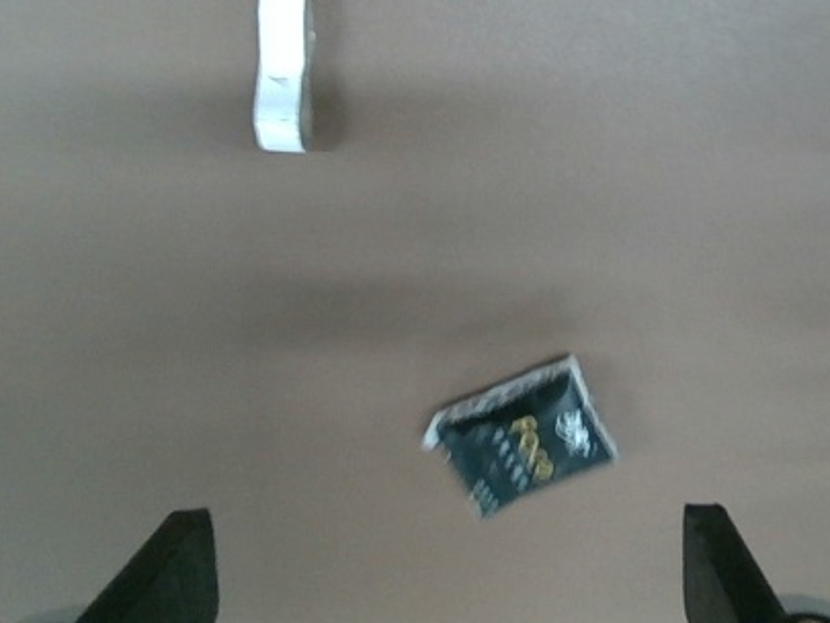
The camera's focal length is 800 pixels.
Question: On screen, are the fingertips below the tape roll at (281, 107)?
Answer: yes

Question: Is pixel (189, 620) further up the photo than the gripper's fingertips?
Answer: no

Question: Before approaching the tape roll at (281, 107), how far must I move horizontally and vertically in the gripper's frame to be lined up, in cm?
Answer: left: 8.5 cm and up: 9.3 cm

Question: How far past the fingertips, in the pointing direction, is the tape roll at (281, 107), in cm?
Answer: 20.0 cm

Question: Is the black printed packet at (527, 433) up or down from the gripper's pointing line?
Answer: down

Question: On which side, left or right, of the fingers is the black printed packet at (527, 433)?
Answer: right

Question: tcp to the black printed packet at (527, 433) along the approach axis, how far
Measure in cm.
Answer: 19.9 cm

